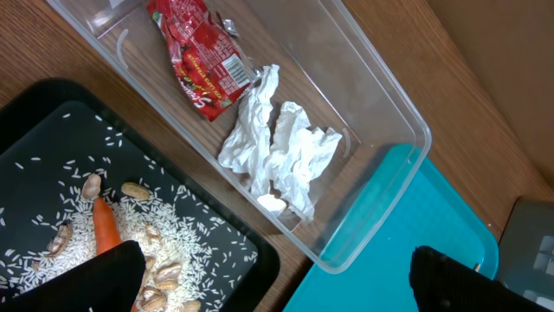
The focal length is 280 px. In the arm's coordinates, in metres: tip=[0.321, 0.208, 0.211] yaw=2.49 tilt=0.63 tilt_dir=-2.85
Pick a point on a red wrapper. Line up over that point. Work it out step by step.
Red wrapper: at (204, 53)
Spot straight below the gripper: (195, 196)
Offset right in the picture: about 0.003 m
Offset up in the picture: about 0.144 m
Picture right, in the arm's axes = (cos(yaw), sin(yaw)) = (cos(2.49), sin(2.49)) = (-0.795, 0.606)
Picture up, in the arm's axes = (-sin(yaw), cos(yaw)) = (-0.606, -0.795)
Move = offset right * picture right + offset up * picture up = 0.003 * (-0.795, 0.606) + 0.144 * (-0.606, -0.795) = (-0.090, -0.113) m
Goal = tip + move = (0.321, 0.208) + (-0.090, -0.113) = (0.231, 0.095) m
Length of the move = sqrt((-0.090)^2 + (-0.113)^2) = 0.144 m
Lined up before moving (within 0.02 m)? 0.144 >= 0.02, so no
